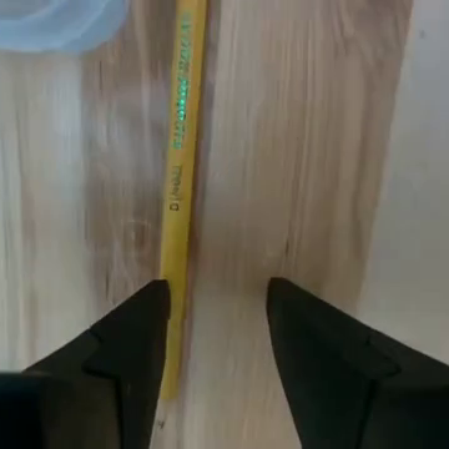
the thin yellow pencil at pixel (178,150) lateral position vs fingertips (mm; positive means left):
+11
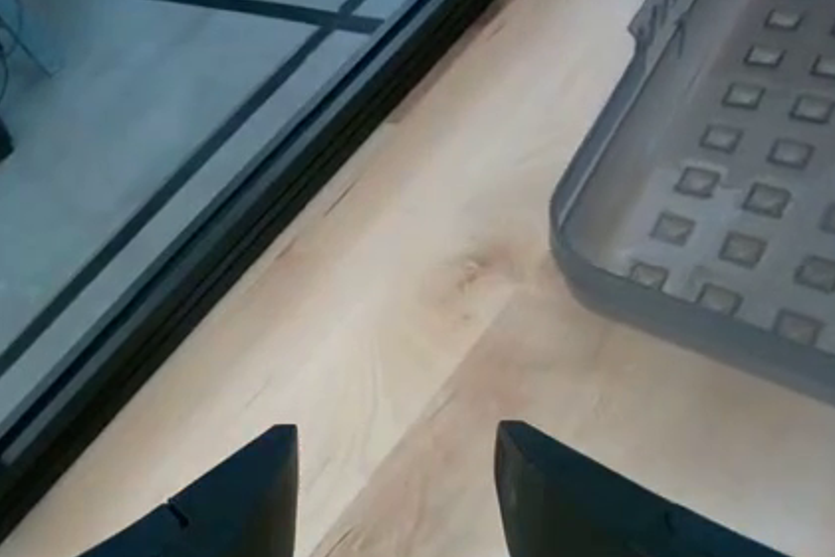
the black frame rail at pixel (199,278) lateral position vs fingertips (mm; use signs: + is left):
+61
